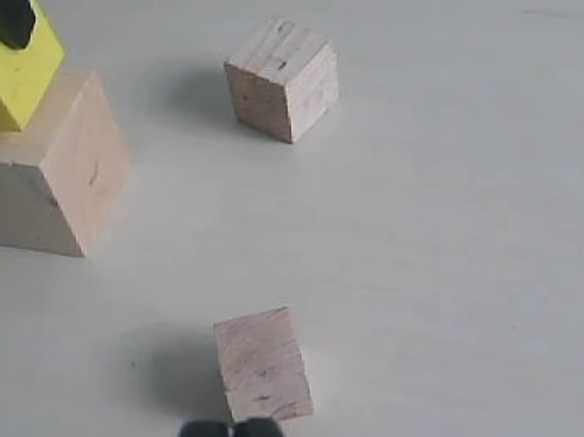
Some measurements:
In standard image pixel coordinates, would the check x(the small cube at (281, 75)) < x(the large pale wooden cube at (38, 188)) pass?
Answer: no
To shift the view from the small cube at (281, 75) toward the large pale wooden cube at (38, 188), should the camera pan right or left?
Answer: left
